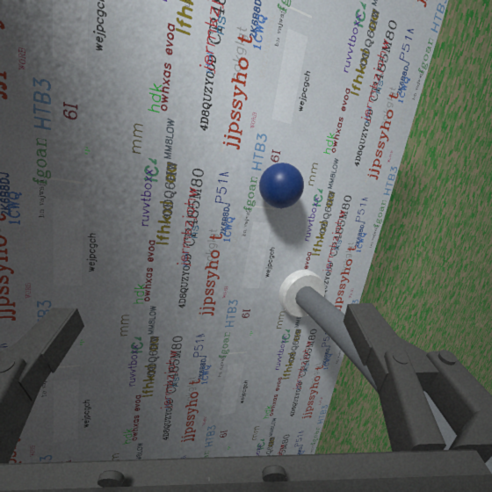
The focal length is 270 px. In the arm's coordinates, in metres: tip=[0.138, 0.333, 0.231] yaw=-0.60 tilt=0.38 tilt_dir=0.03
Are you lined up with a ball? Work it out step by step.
Ball: pixel (281, 185)
Spot straight below the gripper: (165, 205)
Error right in the image ~ 0.152 m
Error up in the image ~ 0.029 m
Image right, in the arm's axes = (cos(yaw), sin(yaw)) = (cos(-0.60), sin(-0.60)) = (0.825, -0.565)
Image up, in the arm's axes = (-sin(yaw), cos(yaw)) = (0.565, 0.825)
Move = error right * image right + error up * image up = 0.152 * (0.825, -0.565) + 0.029 * (0.565, 0.825) = (0.142, -0.062) m
Goal = tip + move = (0.138, 0.333) + (0.142, -0.062) = (0.280, 0.271) m
Distance to move = sqrt(0.142**2 + (-0.062)**2) = 0.155 m
Lined up (within 0.02 m)? 0.155 >= 0.02, so no
